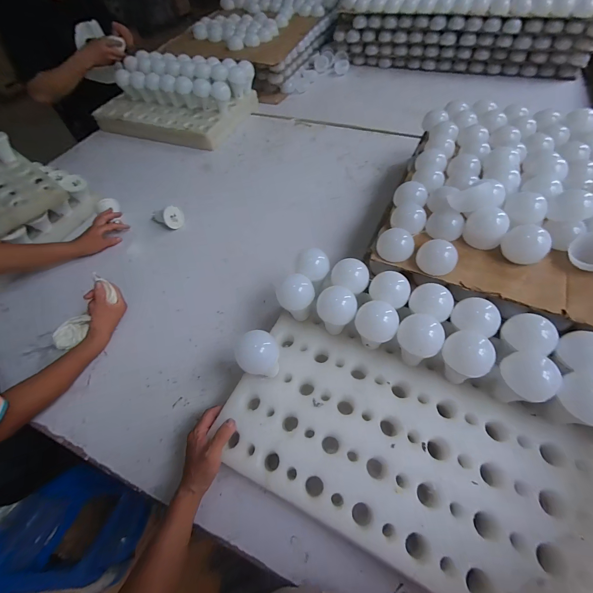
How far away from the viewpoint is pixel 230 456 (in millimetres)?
430

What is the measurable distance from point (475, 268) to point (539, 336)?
14.5 cm

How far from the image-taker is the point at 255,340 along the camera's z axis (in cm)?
44.0

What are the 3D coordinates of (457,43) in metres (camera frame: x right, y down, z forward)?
(0.674, -1.058, 1.205)

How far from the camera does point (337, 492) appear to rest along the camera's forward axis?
0.40 metres

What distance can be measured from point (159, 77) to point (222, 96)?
0.934 feet

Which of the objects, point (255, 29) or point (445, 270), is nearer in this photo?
point (445, 270)

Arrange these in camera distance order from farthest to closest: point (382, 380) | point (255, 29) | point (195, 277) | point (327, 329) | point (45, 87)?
point (255, 29)
point (45, 87)
point (195, 277)
point (327, 329)
point (382, 380)

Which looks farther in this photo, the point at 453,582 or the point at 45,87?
the point at 45,87

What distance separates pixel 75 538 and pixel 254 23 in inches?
88.94

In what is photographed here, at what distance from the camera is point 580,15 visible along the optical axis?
102.2 centimetres

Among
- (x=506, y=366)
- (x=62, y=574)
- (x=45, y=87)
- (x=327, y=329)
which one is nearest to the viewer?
(x=506, y=366)

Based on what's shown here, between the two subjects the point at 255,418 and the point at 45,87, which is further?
the point at 45,87

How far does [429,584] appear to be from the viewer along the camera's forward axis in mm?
339

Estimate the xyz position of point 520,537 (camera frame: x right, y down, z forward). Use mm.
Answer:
(277, 298, 357)

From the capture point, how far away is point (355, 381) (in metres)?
0.49

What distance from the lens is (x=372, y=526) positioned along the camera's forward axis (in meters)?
0.38

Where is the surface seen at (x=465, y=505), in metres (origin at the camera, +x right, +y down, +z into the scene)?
(0.222, 0.274, 0.379)

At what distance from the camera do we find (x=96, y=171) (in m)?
1.13

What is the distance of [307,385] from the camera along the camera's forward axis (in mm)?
488

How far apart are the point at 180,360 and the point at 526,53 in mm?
1700

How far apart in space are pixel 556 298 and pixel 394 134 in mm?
823

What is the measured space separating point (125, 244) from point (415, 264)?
74.6 cm
